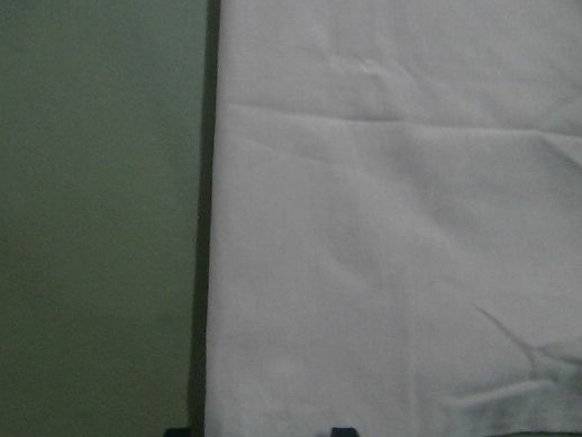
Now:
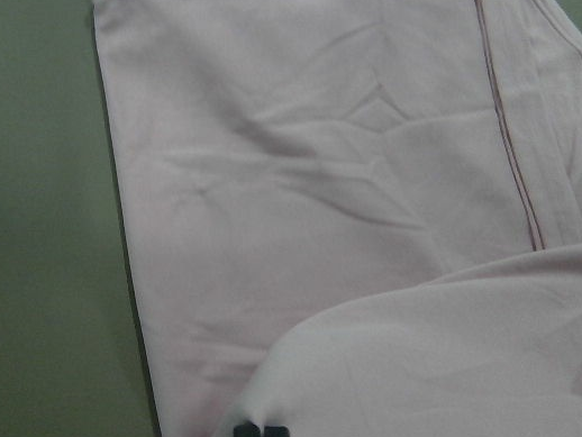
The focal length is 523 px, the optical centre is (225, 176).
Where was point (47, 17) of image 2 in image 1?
out of view
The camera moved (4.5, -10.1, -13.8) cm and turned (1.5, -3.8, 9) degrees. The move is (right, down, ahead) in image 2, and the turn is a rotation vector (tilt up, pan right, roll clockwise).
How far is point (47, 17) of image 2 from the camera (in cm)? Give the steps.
In image 1: out of view, so can't triangulate
Depth by eye ~ 33.3 cm
